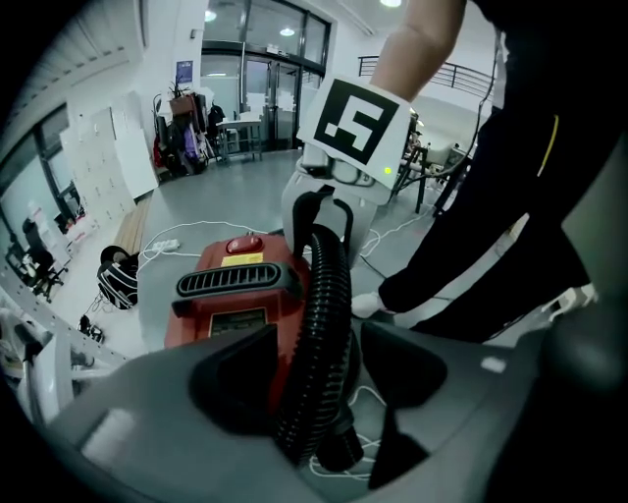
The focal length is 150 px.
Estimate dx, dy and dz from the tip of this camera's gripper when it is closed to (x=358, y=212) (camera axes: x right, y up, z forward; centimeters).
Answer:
(3.4, 9.1, 4.3)

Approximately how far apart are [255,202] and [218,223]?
1.274ft

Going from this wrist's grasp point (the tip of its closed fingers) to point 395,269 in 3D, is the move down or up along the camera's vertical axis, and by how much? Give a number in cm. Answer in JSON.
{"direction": "down", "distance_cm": 7.6}

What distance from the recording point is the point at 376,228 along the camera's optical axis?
3.514ft

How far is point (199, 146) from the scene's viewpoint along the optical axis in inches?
74.98

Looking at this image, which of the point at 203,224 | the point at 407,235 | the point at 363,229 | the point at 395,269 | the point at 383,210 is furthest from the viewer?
the point at 383,210

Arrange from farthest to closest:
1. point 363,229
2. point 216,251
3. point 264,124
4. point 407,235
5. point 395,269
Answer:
point 264,124, point 407,235, point 395,269, point 216,251, point 363,229

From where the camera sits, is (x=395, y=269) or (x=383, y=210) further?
(x=383, y=210)

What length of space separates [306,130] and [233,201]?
4.570 feet

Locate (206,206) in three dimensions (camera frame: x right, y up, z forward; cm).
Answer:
(-102.0, 37.1, 112.7)

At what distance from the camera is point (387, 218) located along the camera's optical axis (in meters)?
1.21

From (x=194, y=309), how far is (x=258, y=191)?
5.034ft

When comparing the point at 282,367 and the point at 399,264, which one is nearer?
the point at 282,367

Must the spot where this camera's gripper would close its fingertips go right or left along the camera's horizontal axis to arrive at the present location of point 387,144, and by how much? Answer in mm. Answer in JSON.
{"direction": "right", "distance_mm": 41}

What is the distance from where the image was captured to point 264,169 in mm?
2080

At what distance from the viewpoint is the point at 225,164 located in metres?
2.35

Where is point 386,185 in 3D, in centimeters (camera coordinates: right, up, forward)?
(5.3, 4.9, 10.6)

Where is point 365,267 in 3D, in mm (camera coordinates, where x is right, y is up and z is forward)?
(257, -111, 791)

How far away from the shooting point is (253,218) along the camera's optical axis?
1.03 meters

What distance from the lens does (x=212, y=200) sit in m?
1.22

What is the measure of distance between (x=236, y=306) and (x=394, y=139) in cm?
20.8

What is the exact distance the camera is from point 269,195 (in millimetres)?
1352

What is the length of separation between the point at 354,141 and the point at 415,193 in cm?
237.8

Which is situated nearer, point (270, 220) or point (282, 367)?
point (282, 367)

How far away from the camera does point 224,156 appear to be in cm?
256.4

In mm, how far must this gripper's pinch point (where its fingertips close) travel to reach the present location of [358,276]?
673

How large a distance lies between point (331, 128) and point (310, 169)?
40 millimetres
